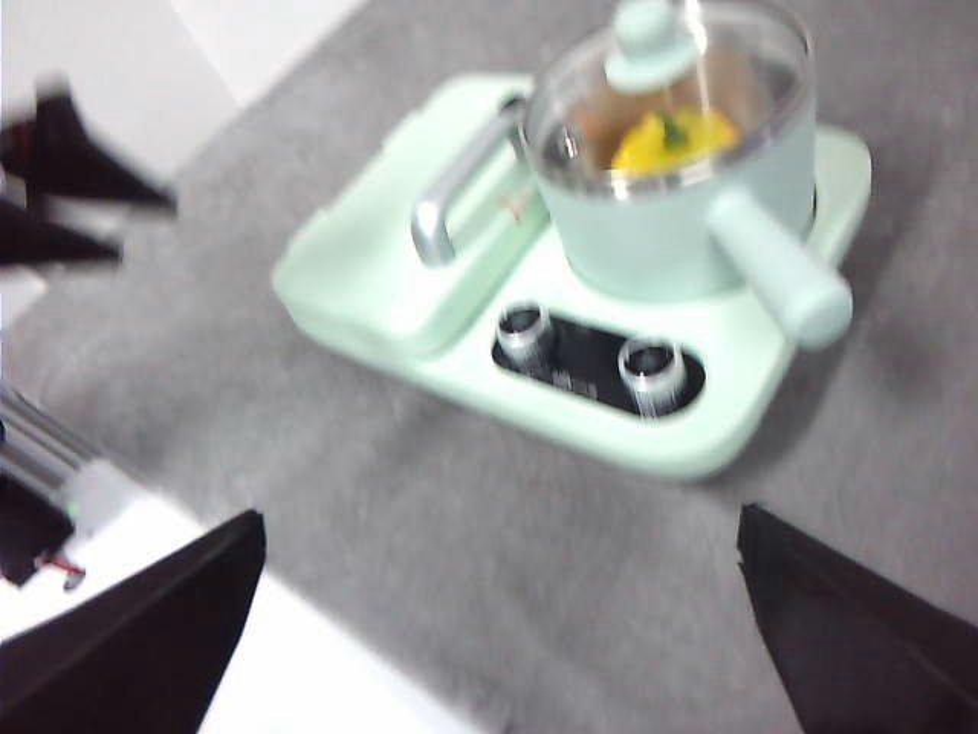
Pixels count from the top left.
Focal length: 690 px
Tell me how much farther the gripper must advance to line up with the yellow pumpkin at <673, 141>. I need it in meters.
~0.303 meters

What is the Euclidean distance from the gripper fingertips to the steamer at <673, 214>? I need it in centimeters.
~26.0 centimeters

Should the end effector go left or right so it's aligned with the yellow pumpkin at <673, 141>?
right

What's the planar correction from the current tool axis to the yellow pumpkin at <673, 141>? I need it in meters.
right 0.096 meters, up 0.049 meters

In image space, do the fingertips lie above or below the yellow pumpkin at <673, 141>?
below

